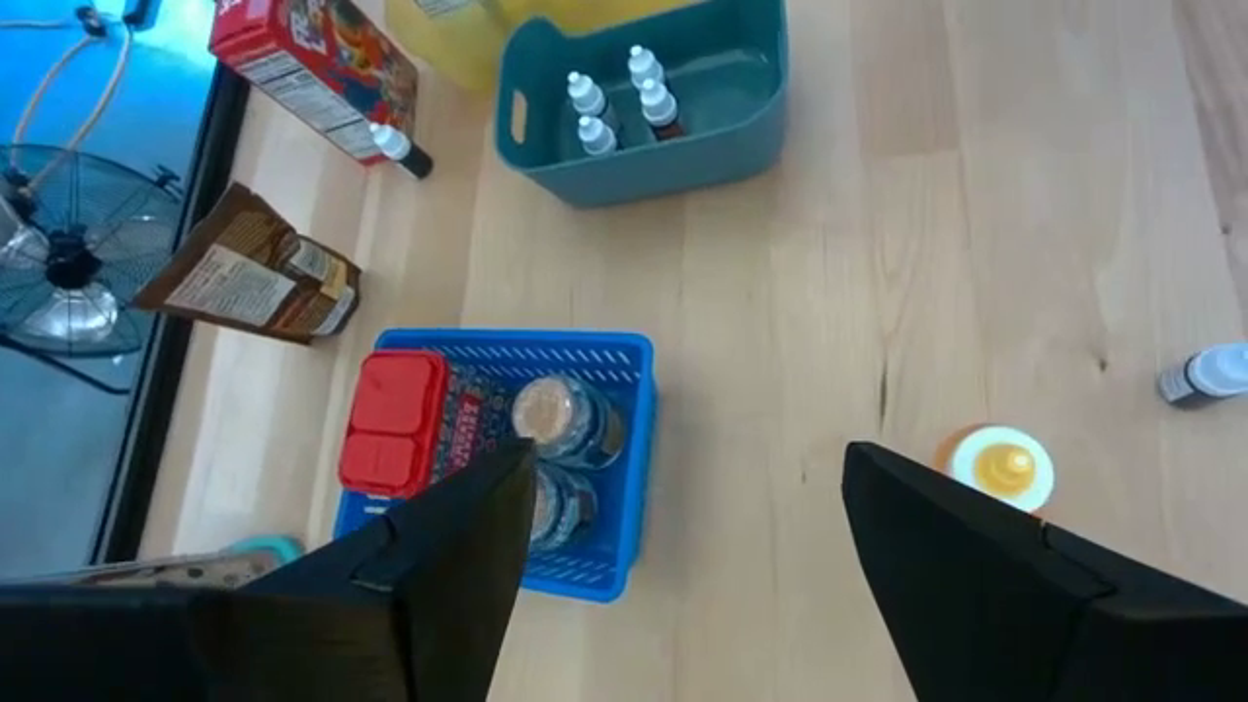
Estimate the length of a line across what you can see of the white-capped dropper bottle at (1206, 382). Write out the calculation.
True span: about 1.8 cm
Edge pixels: (1199, 354), (1212, 401)
Apparent span = sqrt((1212 - 1199)^2 + (401 - 354)^2) = 49 px
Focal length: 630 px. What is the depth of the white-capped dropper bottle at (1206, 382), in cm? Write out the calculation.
Depth = focal length * true span / apparent span = 630 * 1.8 / 49 = 23.1 cm
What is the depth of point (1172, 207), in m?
0.272
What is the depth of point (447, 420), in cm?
28.2
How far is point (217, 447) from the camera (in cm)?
42.8
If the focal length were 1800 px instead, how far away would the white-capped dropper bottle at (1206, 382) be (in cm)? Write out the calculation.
Depth = focal length * true span / apparent span = 1800 * 1.8 / 49 = 66.1 cm
